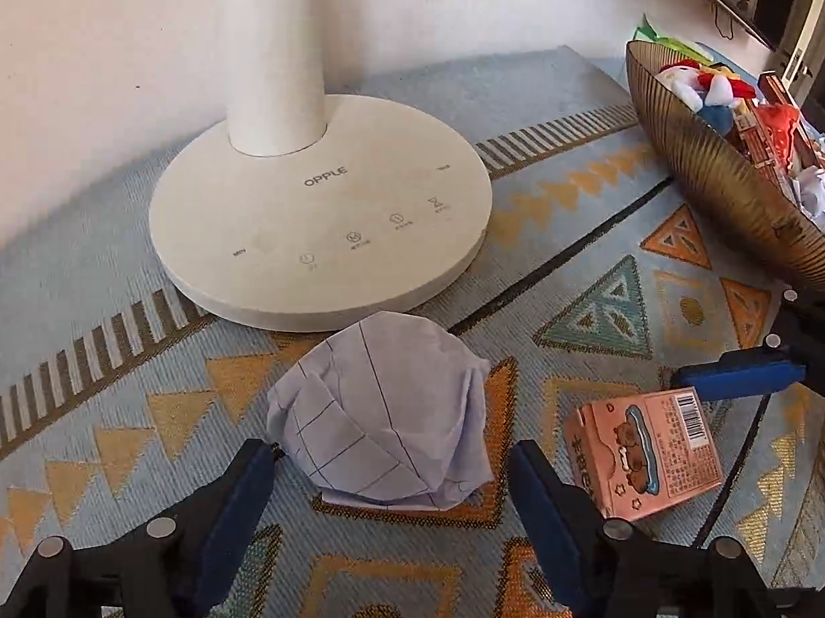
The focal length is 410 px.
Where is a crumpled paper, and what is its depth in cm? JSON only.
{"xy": [386, 421], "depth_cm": 10.3}
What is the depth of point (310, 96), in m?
0.166
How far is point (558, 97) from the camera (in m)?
0.274
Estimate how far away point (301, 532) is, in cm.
11.3
